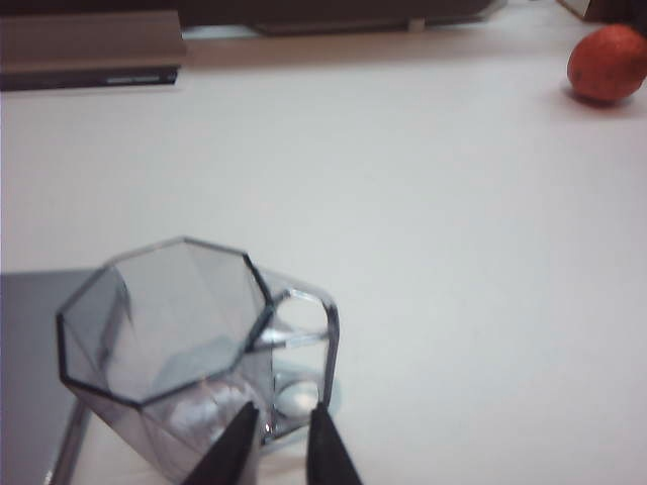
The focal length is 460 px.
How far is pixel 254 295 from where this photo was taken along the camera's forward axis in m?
0.205

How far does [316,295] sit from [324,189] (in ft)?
0.391

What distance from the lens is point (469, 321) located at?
0.294m

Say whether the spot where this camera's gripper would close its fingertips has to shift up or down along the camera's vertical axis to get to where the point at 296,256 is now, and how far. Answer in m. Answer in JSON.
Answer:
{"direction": "up", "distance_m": 0.026}

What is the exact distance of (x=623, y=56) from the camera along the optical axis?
44.8 centimetres

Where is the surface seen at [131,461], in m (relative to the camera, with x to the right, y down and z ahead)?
(-0.100, 0.112, 0.235)

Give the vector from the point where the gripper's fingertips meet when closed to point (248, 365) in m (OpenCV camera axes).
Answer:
(-0.021, 0.009, 0.077)

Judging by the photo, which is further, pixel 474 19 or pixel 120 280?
pixel 474 19

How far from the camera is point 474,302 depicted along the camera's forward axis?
0.305m

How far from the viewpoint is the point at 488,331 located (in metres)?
0.288

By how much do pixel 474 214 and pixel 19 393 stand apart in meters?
0.323

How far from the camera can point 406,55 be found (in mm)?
598

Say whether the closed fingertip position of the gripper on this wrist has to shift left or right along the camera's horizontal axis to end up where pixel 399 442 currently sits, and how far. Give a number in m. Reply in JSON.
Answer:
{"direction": "right", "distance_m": 0.046}

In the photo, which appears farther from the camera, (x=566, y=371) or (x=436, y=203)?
(x=436, y=203)

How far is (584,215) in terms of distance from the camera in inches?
14.42

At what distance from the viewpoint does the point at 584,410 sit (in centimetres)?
25.1

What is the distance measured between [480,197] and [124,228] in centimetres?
29.0

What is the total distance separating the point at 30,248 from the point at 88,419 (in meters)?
0.166

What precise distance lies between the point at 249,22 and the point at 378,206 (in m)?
0.390

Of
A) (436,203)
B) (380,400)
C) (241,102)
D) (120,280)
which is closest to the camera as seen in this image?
(120,280)

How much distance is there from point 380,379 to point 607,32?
0.425m

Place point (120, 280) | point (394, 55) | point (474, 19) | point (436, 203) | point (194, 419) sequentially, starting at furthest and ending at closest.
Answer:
point (474, 19) > point (394, 55) > point (436, 203) > point (120, 280) > point (194, 419)

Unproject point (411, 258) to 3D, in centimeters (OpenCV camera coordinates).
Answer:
(6.0, 1.3, 33.6)

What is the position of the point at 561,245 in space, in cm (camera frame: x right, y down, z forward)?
(17.2, 0.3, 34.3)

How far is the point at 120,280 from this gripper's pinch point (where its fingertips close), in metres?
0.145

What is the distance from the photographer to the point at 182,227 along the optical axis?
364 millimetres

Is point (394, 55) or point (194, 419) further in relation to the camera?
point (394, 55)
